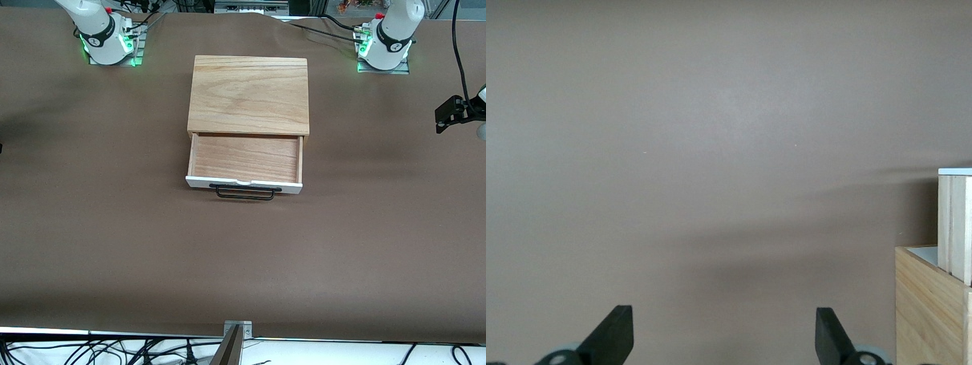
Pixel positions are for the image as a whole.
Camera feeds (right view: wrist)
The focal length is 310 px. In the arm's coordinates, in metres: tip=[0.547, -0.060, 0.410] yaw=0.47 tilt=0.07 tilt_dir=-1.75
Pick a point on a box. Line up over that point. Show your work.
Box: pixel (938, 309)
Where the gripper would land: (748, 197)
Error right in the image ≈ 0.275 m
Error up in the image ≈ -0.145 m
Image right, in the arm's axes = (cos(yaw), sin(yaw)) = (cos(0.47), sin(0.47)) = (0.892, 0.453)
Image up, in the arm's axes = (-sin(yaw), cos(yaw)) = (-0.453, 0.892)
Move = error right × image right + error up × image up = 0.275 × (0.892, 0.453) + (-0.145) × (-0.453, 0.892) = (0.311, -0.005) m
Target = tip + move = (0.547, -0.060) + (0.311, -0.005) = (0.858, -0.065) m
Distance to move = √(0.311² + (-0.005)²) = 0.311 m
Lined up before the move (within 0.02 m)? 0.311 ≥ 0.02, so no
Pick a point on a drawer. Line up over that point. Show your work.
Drawer: pixel (968, 225)
Where the gripper would land: (748, 197)
Error right in the image ≈ 0.288 m
Error up in the image ≈ -0.015 m
Image right, in the arm's axes = (cos(yaw), sin(yaw)) = (cos(0.47), sin(0.47)) = (0.892, 0.453)
Image up, in the arm's axes = (-sin(yaw), cos(yaw)) = (-0.453, 0.892)
Move = error right × image right + error up × image up = 0.288 × (0.892, 0.453) + (-0.015) × (-0.453, 0.892) = (0.264, 0.117) m
Target = tip + move = (0.547, -0.060) + (0.264, 0.117) = (0.811, 0.057) m
Distance to move = √(0.264² + 0.117²) = 0.289 m
Lined up before the move (within 0.02 m)? 0.289 ≥ 0.02, so no
